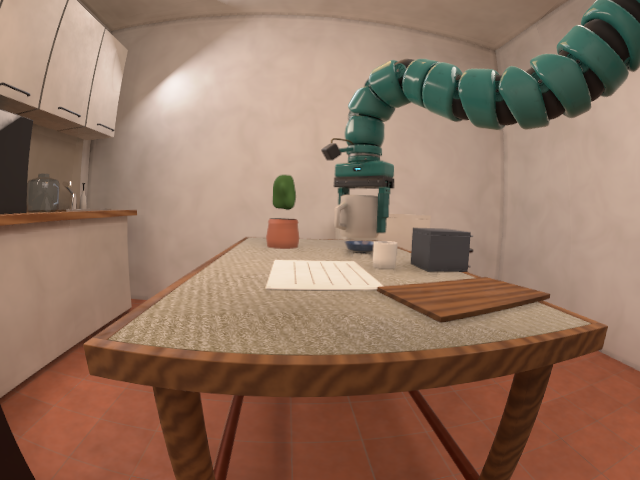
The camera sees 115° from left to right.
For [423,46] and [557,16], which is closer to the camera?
[557,16]

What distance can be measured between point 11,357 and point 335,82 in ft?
11.105

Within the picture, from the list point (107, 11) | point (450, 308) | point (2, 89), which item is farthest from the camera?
point (107, 11)

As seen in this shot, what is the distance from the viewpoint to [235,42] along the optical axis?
276.8 centimetres

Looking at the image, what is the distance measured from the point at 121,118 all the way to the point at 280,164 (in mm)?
1811

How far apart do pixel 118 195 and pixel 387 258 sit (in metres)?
2.912

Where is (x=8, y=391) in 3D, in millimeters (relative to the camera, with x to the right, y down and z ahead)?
(-1627, 791, 954)

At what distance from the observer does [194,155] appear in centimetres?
285.4

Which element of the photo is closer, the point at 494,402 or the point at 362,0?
the point at 494,402

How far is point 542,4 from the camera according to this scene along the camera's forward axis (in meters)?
1.889

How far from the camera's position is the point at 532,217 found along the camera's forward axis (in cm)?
269.8

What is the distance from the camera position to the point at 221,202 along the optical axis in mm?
2925

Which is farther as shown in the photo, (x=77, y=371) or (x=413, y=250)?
(x=77, y=371)

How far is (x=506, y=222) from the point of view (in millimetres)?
3143

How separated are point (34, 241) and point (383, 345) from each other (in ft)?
6.365

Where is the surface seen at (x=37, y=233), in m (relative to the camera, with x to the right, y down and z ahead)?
(-1.642, -0.038, 1.343)

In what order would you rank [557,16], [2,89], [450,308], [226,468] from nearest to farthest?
[450,308]
[226,468]
[2,89]
[557,16]

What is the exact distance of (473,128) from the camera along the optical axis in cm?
307.9

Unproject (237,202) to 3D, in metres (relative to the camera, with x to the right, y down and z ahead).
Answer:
(-0.781, -0.355, 2.939)

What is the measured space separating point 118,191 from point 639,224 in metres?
4.543

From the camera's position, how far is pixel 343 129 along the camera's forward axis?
9.715 feet

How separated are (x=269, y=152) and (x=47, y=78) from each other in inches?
81.15

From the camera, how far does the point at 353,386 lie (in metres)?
0.415
